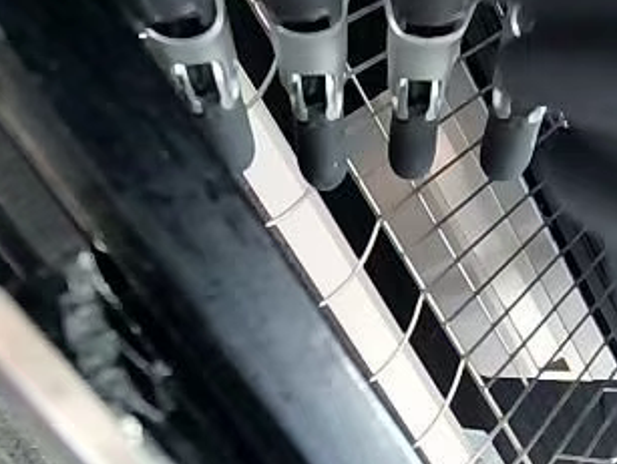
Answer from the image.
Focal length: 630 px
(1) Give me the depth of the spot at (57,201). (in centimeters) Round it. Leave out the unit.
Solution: 9
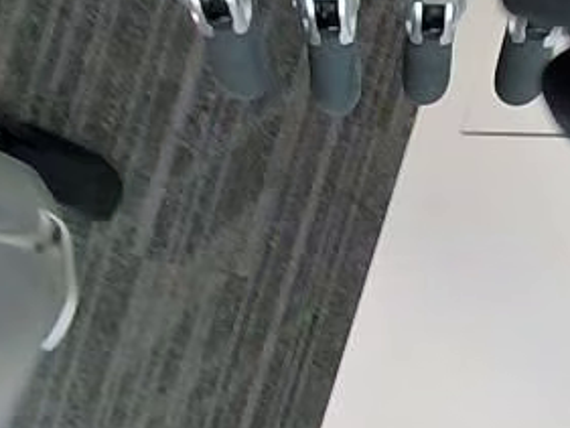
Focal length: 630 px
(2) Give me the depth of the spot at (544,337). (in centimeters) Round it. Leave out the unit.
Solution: 48
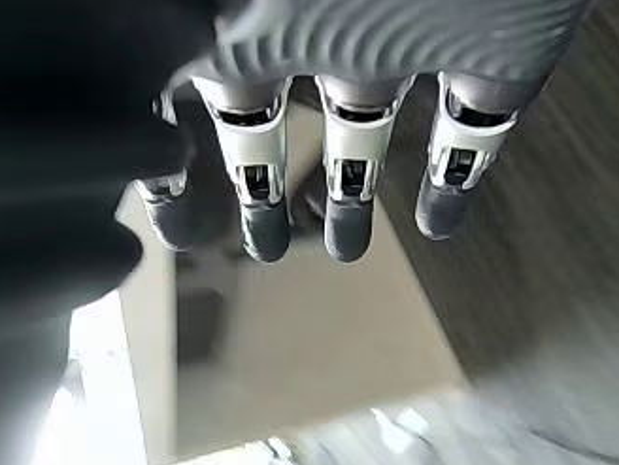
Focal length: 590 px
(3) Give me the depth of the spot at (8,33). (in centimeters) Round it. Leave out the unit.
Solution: 5
